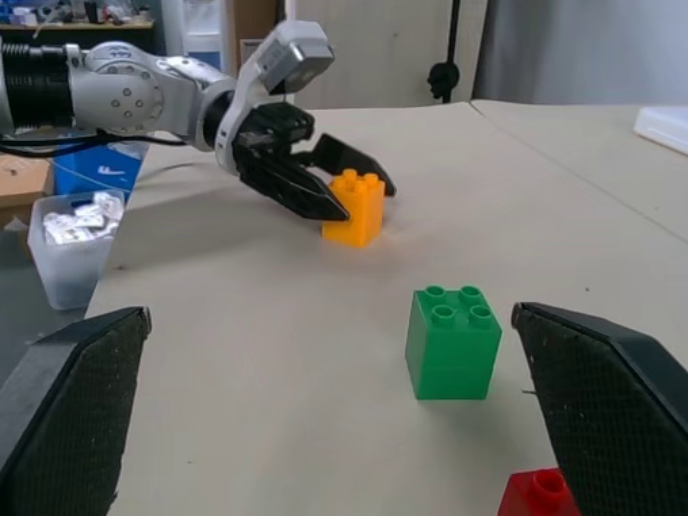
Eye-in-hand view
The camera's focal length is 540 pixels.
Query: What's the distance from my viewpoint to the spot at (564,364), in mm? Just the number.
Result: 89
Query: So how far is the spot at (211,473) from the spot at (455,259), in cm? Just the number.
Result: 21.1
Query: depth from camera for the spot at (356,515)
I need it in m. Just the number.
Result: 0.181
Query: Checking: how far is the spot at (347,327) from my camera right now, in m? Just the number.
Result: 0.278
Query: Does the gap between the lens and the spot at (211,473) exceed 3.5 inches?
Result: yes
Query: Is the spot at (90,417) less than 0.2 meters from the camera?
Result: yes
